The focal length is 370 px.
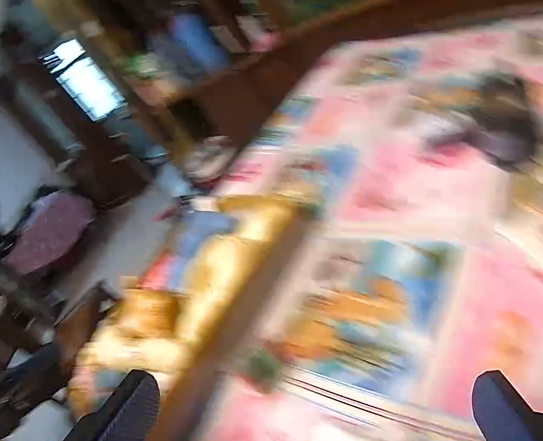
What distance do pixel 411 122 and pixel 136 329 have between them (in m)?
0.370

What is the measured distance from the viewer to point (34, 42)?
3040mm

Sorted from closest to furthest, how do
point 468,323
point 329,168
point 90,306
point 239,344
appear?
point 468,323 → point 239,344 → point 329,168 → point 90,306

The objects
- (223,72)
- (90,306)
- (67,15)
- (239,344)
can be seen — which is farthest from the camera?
(67,15)

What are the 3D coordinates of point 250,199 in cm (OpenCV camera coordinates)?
(-2.2, -2.3, 40.1)

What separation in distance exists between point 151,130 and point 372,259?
246.9 cm

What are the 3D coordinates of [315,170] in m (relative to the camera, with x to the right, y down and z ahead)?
(0.051, -0.060, 0.442)

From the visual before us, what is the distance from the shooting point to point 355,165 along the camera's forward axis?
0.400 metres

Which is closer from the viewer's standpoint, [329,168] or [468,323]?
[468,323]

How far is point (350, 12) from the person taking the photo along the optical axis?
4.104ft

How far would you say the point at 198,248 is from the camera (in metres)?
0.365

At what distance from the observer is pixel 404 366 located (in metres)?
0.208

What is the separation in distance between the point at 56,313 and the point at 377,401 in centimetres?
382.7

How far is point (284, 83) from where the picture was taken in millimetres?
1619

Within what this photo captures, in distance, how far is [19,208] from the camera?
4.166 m

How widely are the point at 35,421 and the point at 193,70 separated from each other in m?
2.655

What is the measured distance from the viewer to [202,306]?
1.029 ft

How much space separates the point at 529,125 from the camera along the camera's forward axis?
0.756 feet

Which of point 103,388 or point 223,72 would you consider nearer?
point 103,388

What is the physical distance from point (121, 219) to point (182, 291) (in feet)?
11.972

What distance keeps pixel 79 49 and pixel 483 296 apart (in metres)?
2.693

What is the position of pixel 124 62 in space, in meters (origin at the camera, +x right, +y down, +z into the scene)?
(-0.902, -0.965, 2.006)

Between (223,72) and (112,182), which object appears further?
(112,182)
